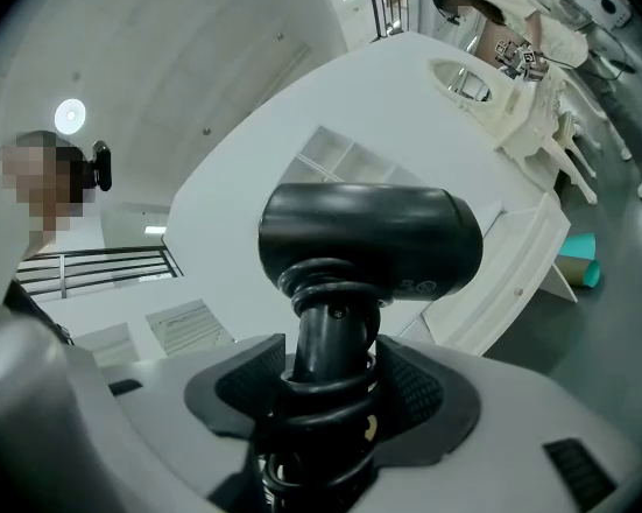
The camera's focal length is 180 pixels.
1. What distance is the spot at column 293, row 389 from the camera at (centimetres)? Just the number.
8
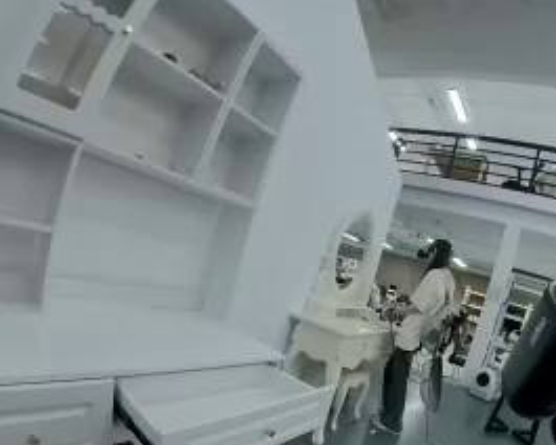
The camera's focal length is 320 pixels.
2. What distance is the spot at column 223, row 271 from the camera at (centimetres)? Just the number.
147
